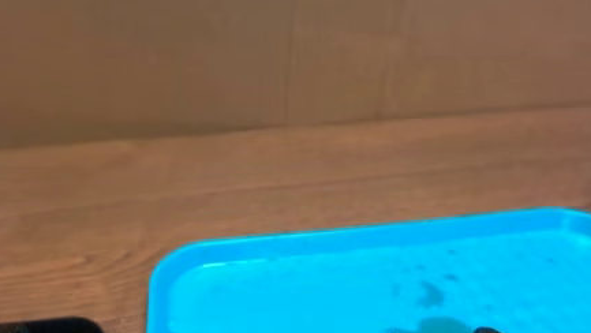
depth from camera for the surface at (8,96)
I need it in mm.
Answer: Approx. 529 mm.
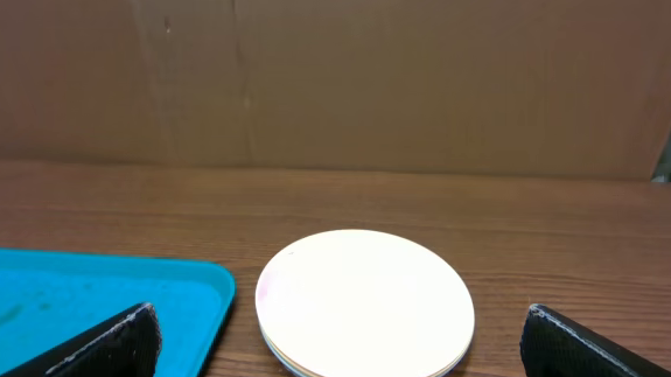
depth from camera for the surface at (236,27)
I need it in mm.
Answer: Approx. 533 mm.
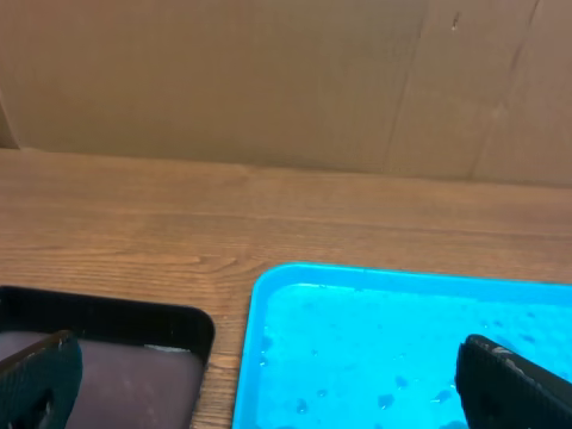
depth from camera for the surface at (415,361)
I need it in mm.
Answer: Approx. 304 mm.
